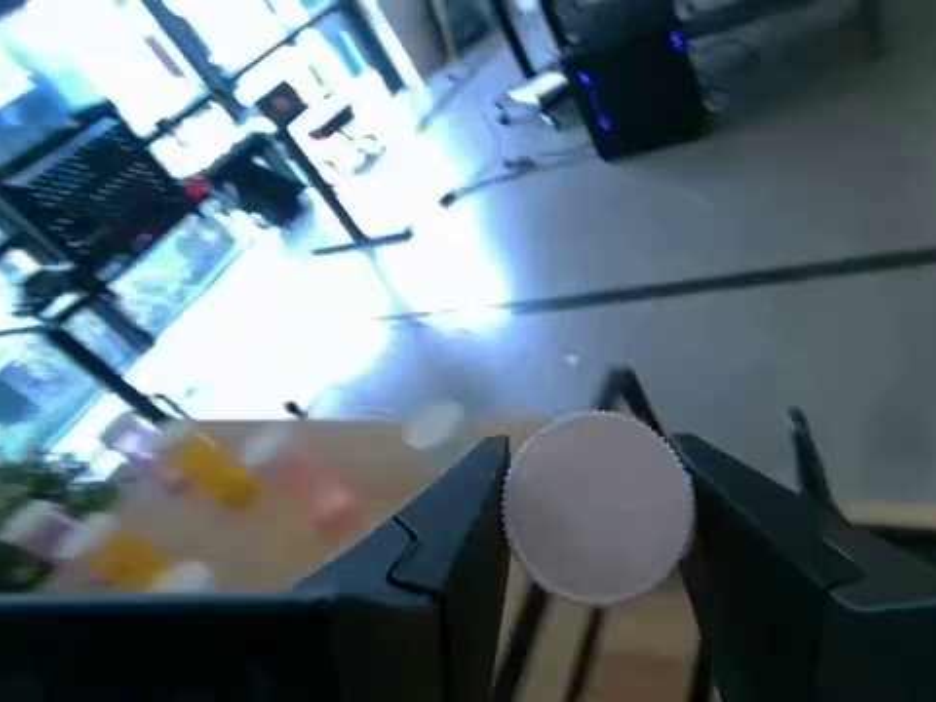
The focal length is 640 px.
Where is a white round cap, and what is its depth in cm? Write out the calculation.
Position in the image: (597, 480)
Opposite edges: (598, 414), (598, 603)
Span in pixels = 603 - 414 = 189 px
Actual span ≈ 2.5 cm
Depth = focal length × actual span / span in pixels = 640 × 2.5 / 189 = 8.5 cm
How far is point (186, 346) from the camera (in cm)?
323.6
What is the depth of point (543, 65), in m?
3.812
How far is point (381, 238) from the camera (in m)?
3.307
